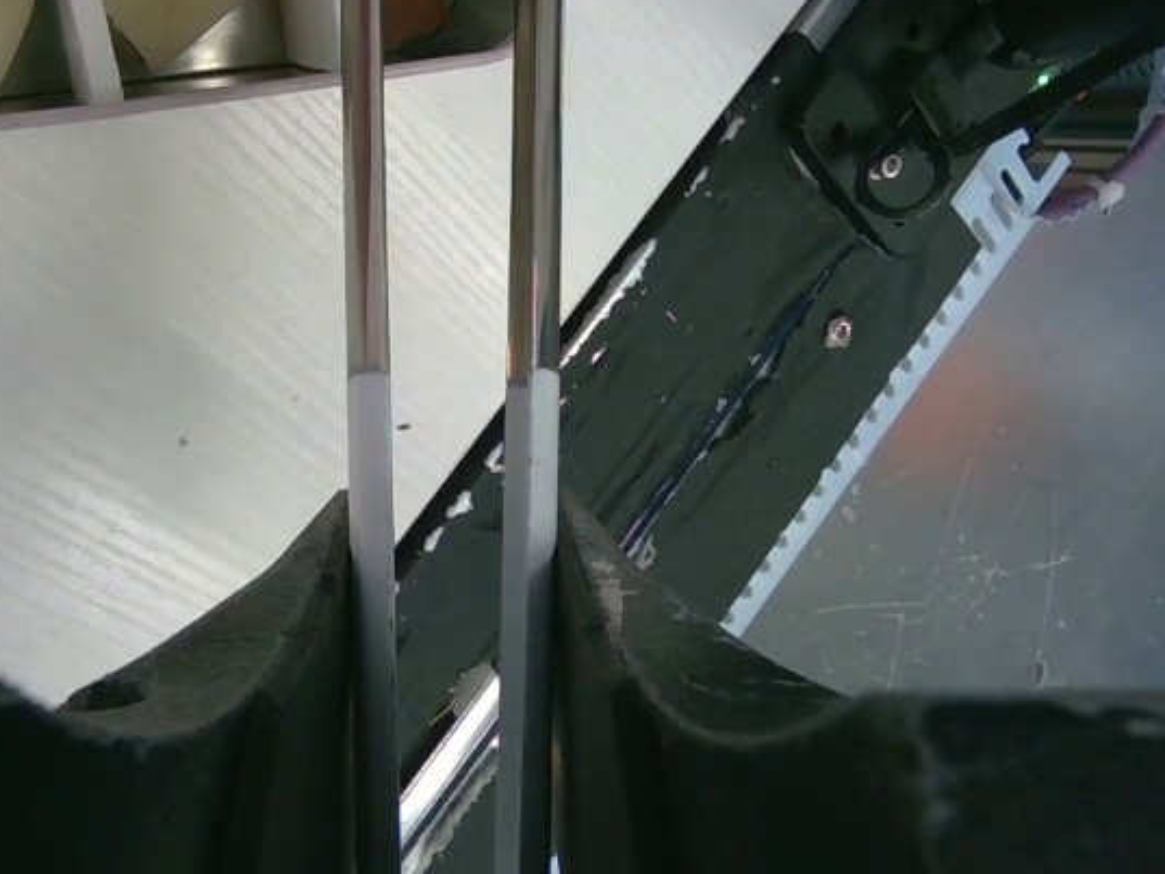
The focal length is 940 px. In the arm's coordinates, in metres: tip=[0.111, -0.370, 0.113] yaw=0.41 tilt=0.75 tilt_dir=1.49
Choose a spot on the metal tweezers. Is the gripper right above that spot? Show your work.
Metal tweezers: at (387, 810)
Going straight down, the gripper lands at: (295, 379)
Error right in the image ≈ -0.024 m (measured in the arm's xy plane; from this camera angle, the point appears right of the landing spot)
Error up in the image ≈ -0.025 m
Image right, in the arm's axes = (cos(yaw), sin(yaw)) = (cos(0.41), sin(0.41)) = (0.917, 0.399)
Image up, in the arm's axes = (-sin(yaw), cos(yaw)) = (-0.399, 0.917)
Move = error right × image right + error up × image up = -0.024 × (0.917, 0.399) + (-0.025) × (-0.399, 0.917) = (-0.012, -0.033) m
Goal = tip + move = (0.111, -0.370) + (-0.012, -0.033) = (0.099, -0.403) m
Length of the move = √((-0.012)² + (-0.033)²) = 0.035 m
Lined up (within 0.02 m)? 0.035 ≥ 0.02, so no
